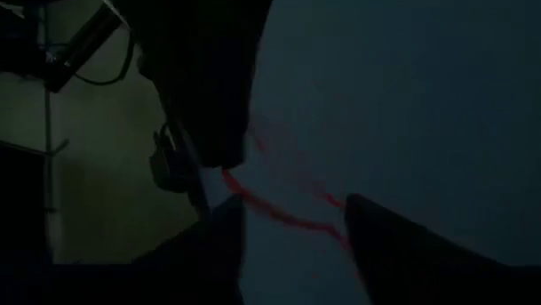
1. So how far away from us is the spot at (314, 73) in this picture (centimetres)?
33.4 centimetres.
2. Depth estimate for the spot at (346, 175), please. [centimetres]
28.1 centimetres.
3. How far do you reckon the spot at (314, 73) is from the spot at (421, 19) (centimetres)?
11.9 centimetres.
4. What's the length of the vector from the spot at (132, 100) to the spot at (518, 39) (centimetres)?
202.4 centimetres.
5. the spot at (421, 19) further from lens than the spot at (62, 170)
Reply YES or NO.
NO.
